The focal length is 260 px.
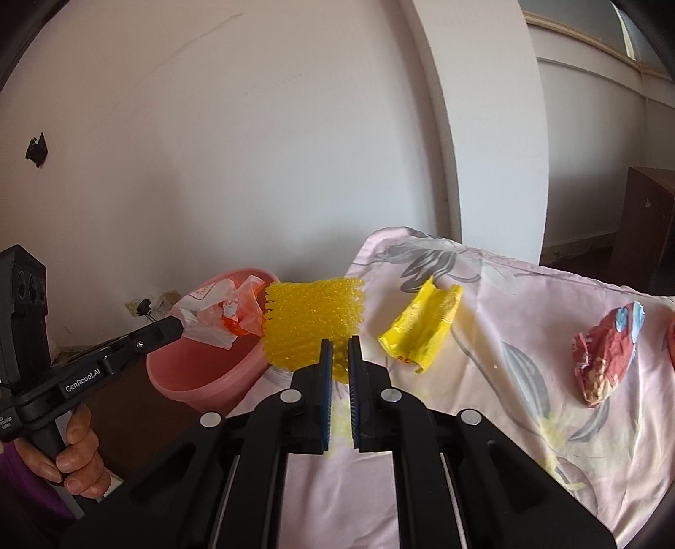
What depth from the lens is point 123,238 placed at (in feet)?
2.42

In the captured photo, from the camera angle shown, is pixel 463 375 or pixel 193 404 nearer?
pixel 463 375

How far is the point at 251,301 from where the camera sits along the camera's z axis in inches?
7.49

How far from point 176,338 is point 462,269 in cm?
29.6

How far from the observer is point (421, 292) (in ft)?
0.81

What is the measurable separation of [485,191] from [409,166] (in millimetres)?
202

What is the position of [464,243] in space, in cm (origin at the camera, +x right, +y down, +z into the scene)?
(31.5, -8.9, 59.4)

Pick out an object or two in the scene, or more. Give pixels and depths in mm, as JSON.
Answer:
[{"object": "cloth-covered table", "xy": [485, 359], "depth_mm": 198}]

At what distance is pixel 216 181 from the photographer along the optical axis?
0.63 metres

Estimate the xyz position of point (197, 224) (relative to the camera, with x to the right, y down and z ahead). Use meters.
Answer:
(-0.440, -0.167, 0.713)

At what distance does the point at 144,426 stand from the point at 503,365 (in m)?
1.35

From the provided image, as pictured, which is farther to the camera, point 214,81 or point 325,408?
point 214,81

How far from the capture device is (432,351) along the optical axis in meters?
0.20

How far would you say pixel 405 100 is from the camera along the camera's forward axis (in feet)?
1.62

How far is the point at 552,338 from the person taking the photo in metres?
0.18

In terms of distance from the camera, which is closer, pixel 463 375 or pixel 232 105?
pixel 463 375

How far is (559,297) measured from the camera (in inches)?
8.06

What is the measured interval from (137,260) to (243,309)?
0.95 metres
